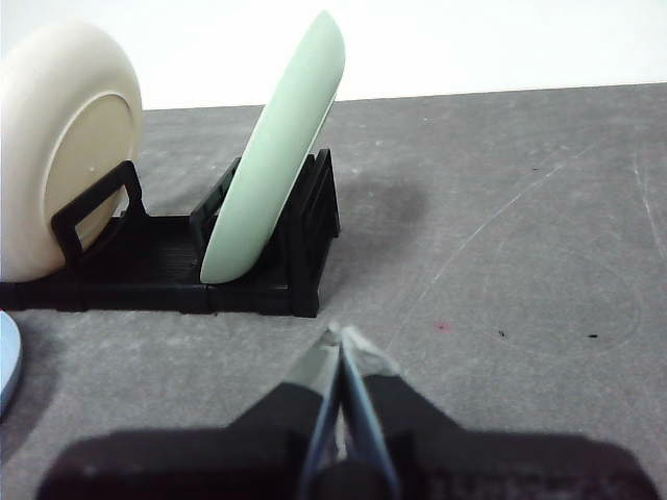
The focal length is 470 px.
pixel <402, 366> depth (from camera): 28.1 cm.
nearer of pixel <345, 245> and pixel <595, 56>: Pixel <345, 245>.
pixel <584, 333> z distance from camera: 28.7 cm.
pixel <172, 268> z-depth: 38.5 cm.
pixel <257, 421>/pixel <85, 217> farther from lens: Pixel <85, 217>.
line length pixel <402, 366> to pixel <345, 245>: 14.1 cm.
